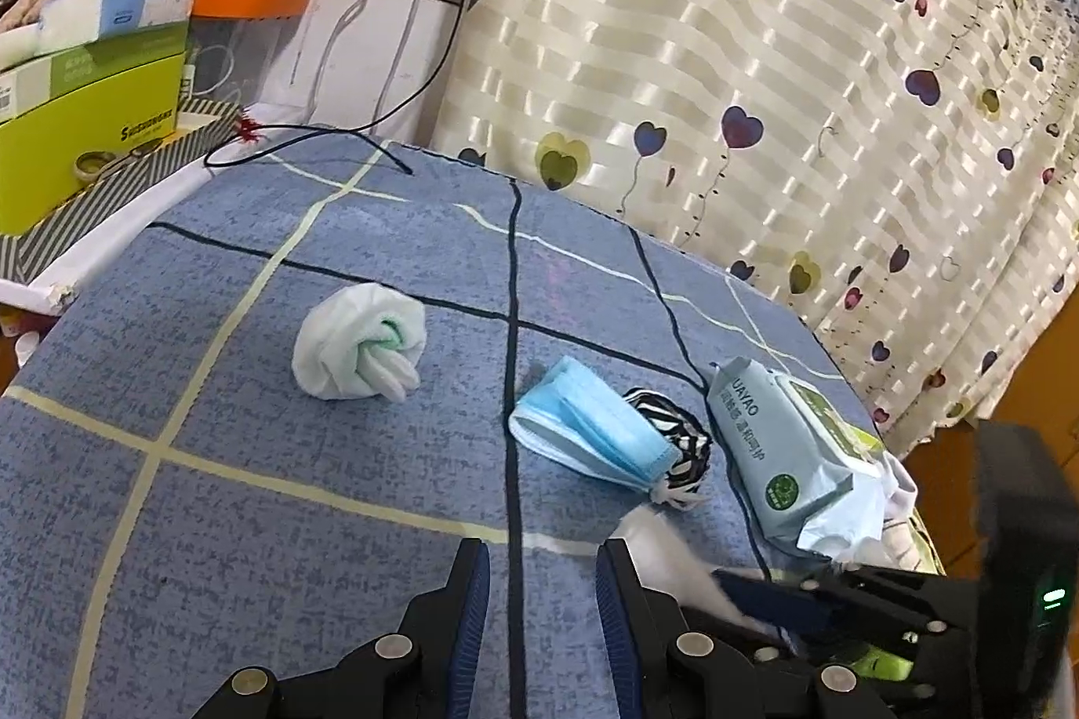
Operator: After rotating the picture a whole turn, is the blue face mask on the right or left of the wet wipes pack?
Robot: Left
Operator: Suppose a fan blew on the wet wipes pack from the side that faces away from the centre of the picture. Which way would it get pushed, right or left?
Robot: Left
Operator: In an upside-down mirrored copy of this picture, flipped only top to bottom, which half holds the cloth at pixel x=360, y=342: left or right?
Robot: Left
